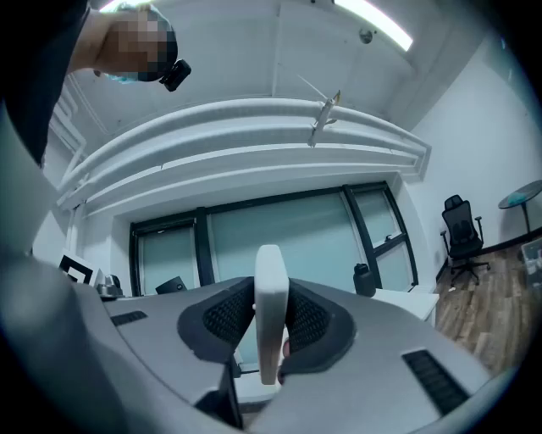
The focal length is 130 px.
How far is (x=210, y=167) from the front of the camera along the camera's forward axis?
103.5 cm

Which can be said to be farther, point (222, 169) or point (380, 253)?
point (380, 253)

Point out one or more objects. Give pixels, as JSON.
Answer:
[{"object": "white remote control", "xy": [269, 280]}]

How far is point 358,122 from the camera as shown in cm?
80.2

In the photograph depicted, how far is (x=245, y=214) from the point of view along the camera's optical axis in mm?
1308

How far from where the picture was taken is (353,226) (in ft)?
4.383

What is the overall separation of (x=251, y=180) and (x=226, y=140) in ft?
1.212

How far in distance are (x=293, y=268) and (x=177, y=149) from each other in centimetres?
138.3

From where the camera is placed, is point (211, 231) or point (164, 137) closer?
point (164, 137)

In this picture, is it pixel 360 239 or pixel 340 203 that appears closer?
pixel 360 239

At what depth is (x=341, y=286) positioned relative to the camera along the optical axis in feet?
3.725

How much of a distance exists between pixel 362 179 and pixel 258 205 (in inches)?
51.05

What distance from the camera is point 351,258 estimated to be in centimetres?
123.3

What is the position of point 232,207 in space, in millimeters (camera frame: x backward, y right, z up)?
(-1266, -381, 85)

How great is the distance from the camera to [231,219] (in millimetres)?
1279

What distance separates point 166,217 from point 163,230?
149 millimetres

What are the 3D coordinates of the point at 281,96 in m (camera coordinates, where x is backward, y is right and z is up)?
(-0.673, 0.077, 0.802)

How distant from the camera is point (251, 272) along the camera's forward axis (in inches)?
44.61
